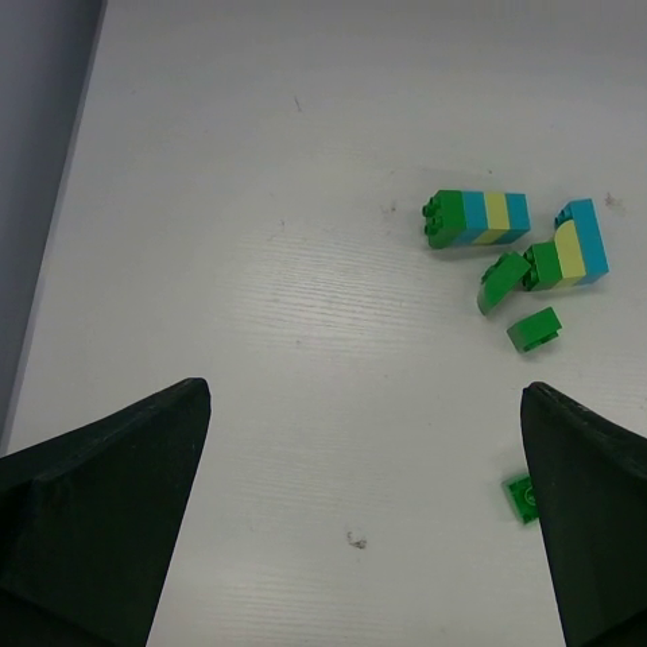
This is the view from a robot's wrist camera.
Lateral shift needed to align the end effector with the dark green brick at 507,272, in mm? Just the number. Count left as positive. -103
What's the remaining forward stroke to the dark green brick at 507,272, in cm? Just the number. 21.5
